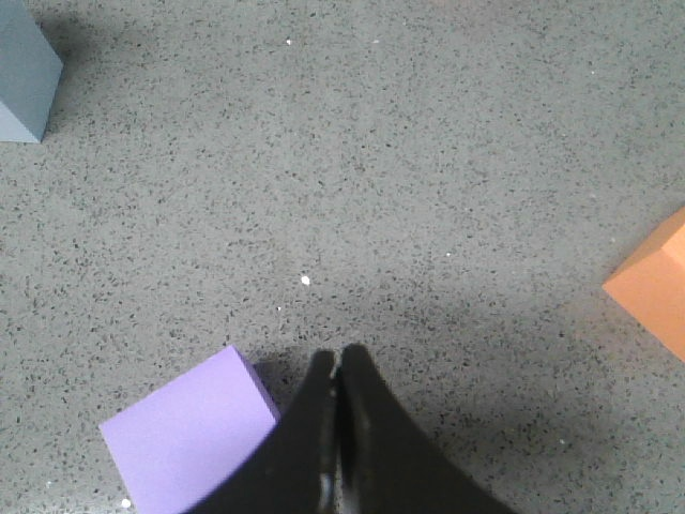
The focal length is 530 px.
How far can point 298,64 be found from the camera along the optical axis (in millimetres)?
352

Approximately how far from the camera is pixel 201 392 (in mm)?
217

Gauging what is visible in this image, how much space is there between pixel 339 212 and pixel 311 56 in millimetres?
116

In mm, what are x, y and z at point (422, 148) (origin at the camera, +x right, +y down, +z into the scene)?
(52, -60, 331)

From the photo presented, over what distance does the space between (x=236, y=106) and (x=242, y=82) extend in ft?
0.06

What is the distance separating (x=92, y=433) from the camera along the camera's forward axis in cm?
26.7

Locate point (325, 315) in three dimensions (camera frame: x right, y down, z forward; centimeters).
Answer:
(-0.7, 3.9, 29.1)

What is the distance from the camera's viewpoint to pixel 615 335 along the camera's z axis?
29.0cm

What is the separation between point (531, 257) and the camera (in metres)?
0.31

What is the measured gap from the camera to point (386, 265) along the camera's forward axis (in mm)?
303

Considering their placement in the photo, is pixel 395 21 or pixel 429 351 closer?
pixel 429 351

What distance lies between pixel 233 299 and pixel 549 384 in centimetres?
17.6

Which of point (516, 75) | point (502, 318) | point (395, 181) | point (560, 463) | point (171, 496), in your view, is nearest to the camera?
point (171, 496)

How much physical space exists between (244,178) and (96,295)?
0.11m

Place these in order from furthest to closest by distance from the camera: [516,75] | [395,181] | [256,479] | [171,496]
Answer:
[516,75], [395,181], [171,496], [256,479]

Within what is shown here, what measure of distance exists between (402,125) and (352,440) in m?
0.27

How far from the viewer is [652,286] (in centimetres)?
26.7

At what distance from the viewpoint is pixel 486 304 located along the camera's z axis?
0.29 m

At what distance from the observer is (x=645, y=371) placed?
284mm

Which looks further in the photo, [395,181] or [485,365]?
[395,181]

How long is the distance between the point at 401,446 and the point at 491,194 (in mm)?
264

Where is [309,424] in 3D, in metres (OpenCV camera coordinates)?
(-0.005, 0.028, 0.082)
